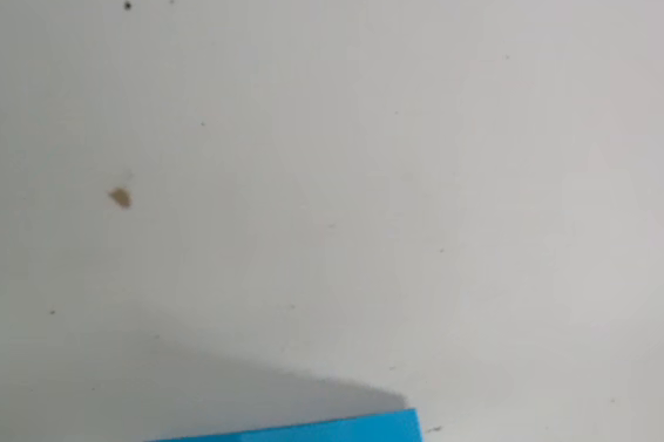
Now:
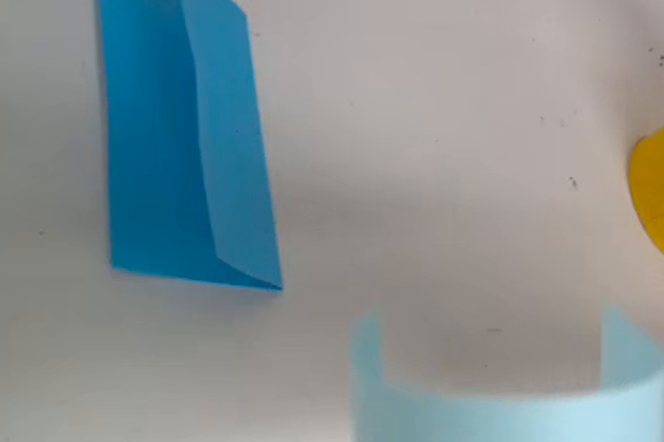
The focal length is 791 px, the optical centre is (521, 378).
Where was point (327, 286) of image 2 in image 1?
out of view
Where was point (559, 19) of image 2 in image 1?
out of view
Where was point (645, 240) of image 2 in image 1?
out of view
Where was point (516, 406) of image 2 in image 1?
moved
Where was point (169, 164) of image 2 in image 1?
out of view
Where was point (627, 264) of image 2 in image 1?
out of view
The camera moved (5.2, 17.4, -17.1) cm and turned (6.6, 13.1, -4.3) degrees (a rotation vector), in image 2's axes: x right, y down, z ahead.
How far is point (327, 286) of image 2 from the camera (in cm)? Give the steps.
Same point in image 1: out of view, so can't triangulate
Depth by eye ≈ 34.3 cm
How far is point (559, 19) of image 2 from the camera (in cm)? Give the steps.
Same point in image 1: out of view, so can't triangulate
Depth by eye ≈ 52.1 cm
